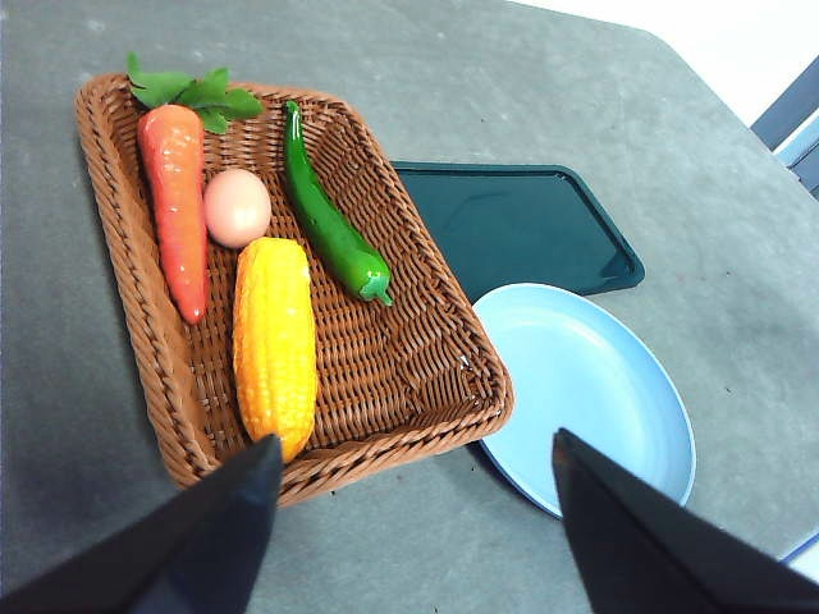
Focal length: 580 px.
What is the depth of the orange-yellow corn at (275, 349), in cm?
31.1
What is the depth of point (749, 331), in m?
0.61
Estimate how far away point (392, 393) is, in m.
0.38
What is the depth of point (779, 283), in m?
0.70
